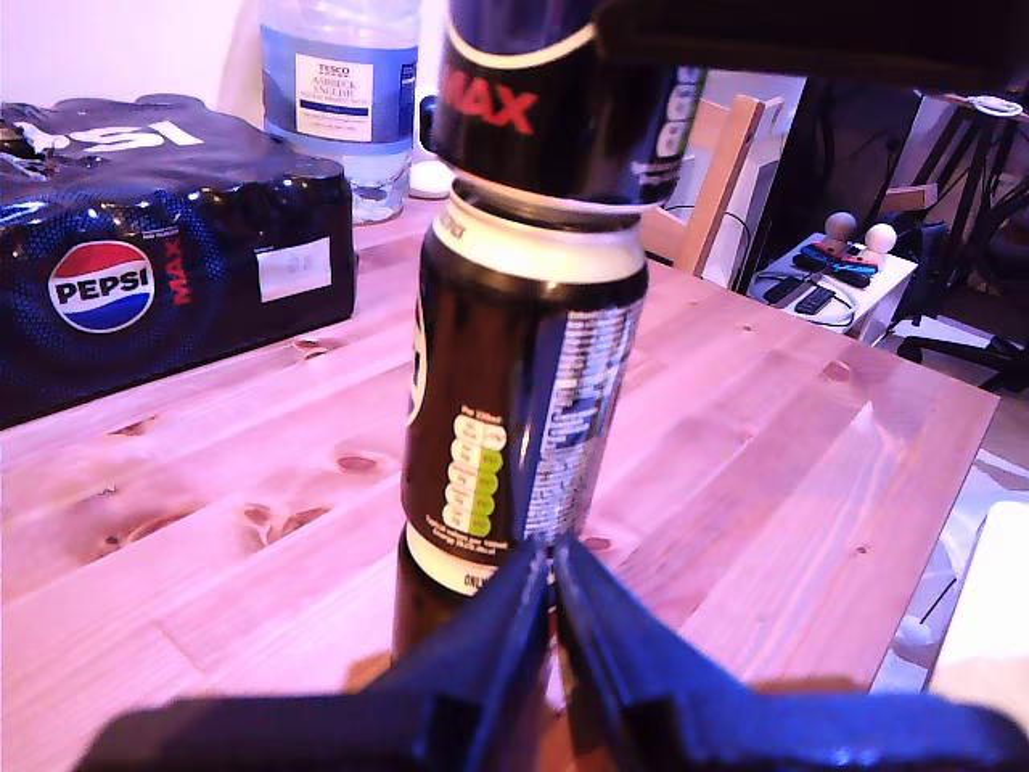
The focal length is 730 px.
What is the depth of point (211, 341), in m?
0.51
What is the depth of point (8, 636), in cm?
31.7
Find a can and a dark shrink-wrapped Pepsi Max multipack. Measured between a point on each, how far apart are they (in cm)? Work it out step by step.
Can: pixel (531, 296), depth ≈ 17.8 cm
Dark shrink-wrapped Pepsi Max multipack: pixel (172, 240), depth ≈ 46.0 cm
Difference in the image plane ≈ 23.5 cm
Depth difference = 46.0 - 17.8 = 28.2 cm
Distance = √(difference in the image plane² + depth difference²) = √(23.5² + 28.2²) = 36.7 cm
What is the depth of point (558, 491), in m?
0.22
